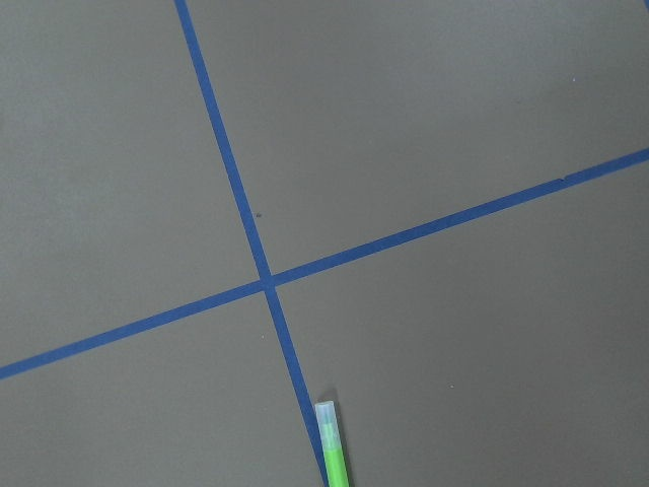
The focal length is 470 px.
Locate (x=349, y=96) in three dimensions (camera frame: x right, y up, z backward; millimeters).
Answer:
(23, 135, -428)

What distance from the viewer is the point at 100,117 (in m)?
0.440

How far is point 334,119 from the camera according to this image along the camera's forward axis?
0.426 metres

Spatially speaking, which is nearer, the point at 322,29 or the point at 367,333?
the point at 367,333

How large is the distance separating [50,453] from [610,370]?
480 millimetres

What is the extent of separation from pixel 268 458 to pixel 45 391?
0.205m

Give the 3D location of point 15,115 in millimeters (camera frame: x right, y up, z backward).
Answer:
(-293, 124, -445)

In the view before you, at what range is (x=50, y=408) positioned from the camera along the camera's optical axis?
41.0cm

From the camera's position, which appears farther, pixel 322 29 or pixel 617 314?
pixel 322 29

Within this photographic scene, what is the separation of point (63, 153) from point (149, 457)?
11.20 inches

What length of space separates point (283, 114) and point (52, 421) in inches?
13.36

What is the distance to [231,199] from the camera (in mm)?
423

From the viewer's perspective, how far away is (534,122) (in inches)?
16.34

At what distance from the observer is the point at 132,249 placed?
0.423 meters

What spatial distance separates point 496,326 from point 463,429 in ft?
0.294

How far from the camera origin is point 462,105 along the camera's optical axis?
0.421 metres

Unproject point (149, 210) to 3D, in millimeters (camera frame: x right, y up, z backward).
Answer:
(-158, 32, -427)

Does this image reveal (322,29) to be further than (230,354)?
Yes

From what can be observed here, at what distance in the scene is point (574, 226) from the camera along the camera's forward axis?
402 millimetres

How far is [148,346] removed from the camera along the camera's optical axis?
412 mm

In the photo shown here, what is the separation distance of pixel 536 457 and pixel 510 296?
0.430 ft
